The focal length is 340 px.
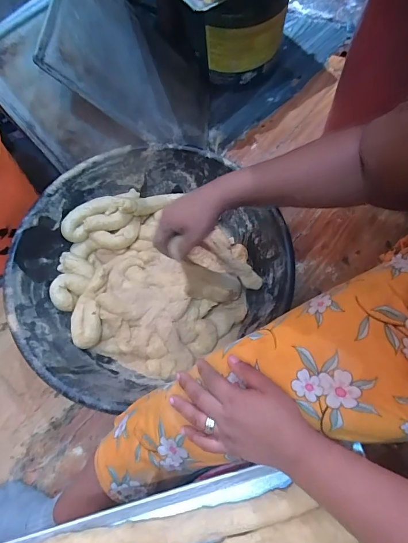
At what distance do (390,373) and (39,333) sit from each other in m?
0.605

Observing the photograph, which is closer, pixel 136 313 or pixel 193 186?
pixel 136 313

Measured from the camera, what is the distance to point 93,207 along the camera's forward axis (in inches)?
29.98

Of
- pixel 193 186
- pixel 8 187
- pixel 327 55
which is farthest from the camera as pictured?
pixel 327 55

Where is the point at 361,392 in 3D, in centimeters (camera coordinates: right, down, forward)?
(17.1, 13.1, 36.7)

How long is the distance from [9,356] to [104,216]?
372 mm

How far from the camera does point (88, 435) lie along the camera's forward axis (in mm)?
694

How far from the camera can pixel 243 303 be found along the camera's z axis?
0.768m

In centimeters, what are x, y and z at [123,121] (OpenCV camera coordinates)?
(-17.5, -32.7, 73.6)

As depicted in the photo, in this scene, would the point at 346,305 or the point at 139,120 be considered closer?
the point at 346,305

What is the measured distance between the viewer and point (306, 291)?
0.789m

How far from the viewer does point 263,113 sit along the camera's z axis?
3.127 feet

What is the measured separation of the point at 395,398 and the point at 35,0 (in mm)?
966

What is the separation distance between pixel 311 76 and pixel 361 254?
0.548 metres

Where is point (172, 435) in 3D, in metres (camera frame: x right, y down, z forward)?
(-0.039, 0.200, 0.410)

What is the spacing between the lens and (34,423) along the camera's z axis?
705mm

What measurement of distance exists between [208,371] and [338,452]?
15.3cm

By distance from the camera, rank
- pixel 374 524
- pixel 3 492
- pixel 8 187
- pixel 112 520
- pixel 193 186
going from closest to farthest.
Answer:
pixel 374 524, pixel 112 520, pixel 3 492, pixel 8 187, pixel 193 186

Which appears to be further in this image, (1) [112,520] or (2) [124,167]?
(2) [124,167]

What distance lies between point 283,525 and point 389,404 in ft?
0.558

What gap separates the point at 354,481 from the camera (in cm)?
29.8

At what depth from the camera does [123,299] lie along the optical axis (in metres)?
0.709

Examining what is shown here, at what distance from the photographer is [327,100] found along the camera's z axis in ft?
3.090
